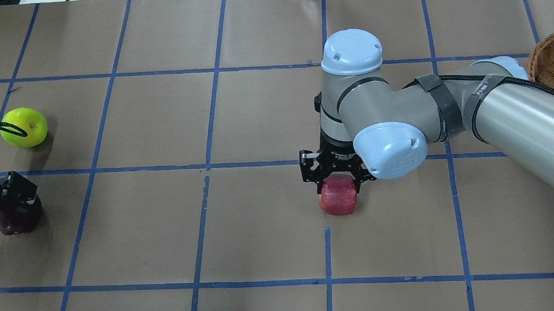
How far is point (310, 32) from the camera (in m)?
1.026
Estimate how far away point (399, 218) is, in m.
0.827
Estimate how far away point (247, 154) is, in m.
0.900
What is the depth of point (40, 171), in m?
0.910
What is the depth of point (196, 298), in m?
0.784
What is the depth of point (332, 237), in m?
0.817
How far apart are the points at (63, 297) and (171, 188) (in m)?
0.273
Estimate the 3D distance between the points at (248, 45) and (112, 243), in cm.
51.6
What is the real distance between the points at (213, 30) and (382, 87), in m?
0.650
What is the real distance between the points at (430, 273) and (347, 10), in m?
0.634
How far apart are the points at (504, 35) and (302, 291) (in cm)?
71.7
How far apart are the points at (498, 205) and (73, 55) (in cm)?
100.4
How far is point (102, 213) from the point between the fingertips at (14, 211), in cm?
15.4
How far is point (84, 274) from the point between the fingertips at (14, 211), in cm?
18.2
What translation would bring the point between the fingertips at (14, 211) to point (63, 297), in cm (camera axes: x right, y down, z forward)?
10.8, 15.5, -2.7
